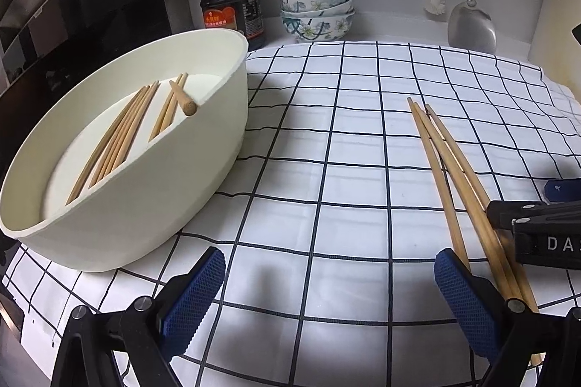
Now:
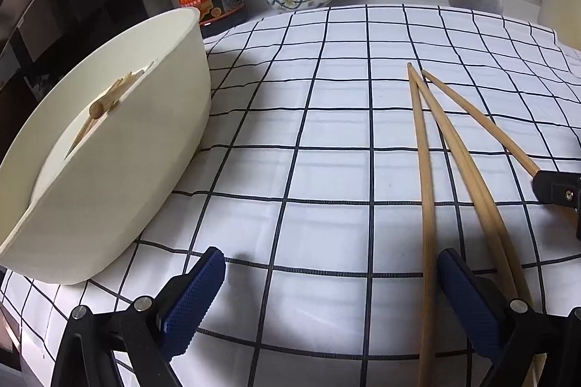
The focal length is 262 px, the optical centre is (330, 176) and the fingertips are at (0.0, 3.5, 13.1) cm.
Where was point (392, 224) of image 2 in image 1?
[406, 224]
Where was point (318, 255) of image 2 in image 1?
[351, 245]
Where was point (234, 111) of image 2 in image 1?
[267, 128]
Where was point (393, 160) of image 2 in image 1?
[404, 176]
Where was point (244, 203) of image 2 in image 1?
[284, 204]
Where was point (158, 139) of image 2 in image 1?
[217, 145]
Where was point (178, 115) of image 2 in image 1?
[231, 127]
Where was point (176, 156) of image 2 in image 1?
[225, 162]
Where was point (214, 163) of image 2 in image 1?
[253, 171]
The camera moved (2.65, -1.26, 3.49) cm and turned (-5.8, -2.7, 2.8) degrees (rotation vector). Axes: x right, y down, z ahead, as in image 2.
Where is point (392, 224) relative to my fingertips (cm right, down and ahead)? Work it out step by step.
In image 1: (406, 224)
Lens distortion: small
Corrected for the turn = (406, 224) rotated by (5.8, 2.7, -2.8) degrees = (420, 193)
Disparity in y = 193 - 224 = -31 px
Pixels from centre = 193 - 176 = 17 px
Depth = (focal length * move down - pixels from centre * move ahead) / disparity = (262 * (-1.26) - 17 * 3.49) / (-31) = (-330.12 - 59.33) / (-31) = -389.45 / (-31) = 12.6 cm
Right of the camera ~ 3.1 cm
Down from the camera ~ 2.4 cm
Offset = (right, down, depth) - fingertips = (3.1, 2.4, 12.6) - (0.0, 3.5, 13.1) = (3.1, -1.1, -0.5) cm
Would the fingertips close on that exact spot? maybe
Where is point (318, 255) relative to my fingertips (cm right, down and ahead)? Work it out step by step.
In image 1: (351, 245)
Lens distortion: small
Corrected for the turn = (351, 245) rotated by (5.8, 2.7, -2.8) degrees = (366, 216)
Disparity in x = 366 - 318 = 48 px
Pixels from centre = 366 - 330 = 36 px
Depth = (focal length * move right - pixels from centre * move ahead) / disparity = (262 * 2.65 - 36 * 3.49) / 48 = (694.3 - 125.64) / 48 = 568.66 / 48 = 11.8 cm
Right of the camera = (x - centre x) * depth / focal length = (318 - 330) * 11.8 / 262 = -0.5 cm
Down from the camera = (y - centre y) * depth / focal length = (255 - 176) * 11.8 / 262 = 3.6 cm
Offset = (right, down, depth) - fingertips = (-0.5, 3.6, 11.8) - (0.0, 3.5, 13.1) = (-0.5, 0.1, -1.3) cm
Would the fingertips close on that exact spot? yes
